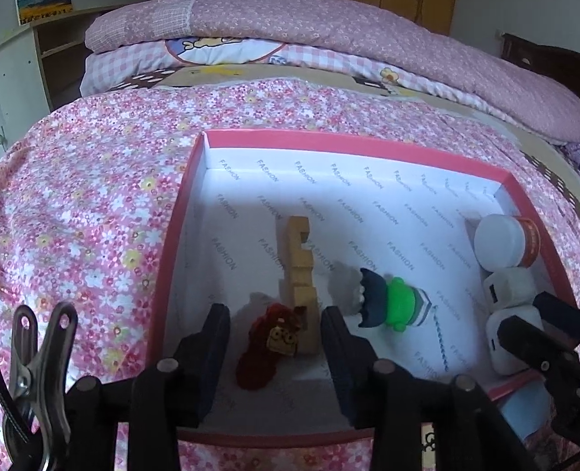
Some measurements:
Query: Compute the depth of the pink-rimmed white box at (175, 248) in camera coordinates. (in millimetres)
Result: 126 mm from the camera.
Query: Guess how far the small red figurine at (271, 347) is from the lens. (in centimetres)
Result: About 11.2 cm.
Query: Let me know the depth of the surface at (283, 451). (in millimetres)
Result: About 98 mm from the camera.
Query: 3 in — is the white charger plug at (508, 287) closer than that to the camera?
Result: No
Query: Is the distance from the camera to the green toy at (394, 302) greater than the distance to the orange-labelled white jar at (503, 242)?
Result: No
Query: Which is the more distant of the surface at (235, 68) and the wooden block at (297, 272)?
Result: The surface at (235, 68), I'd say.
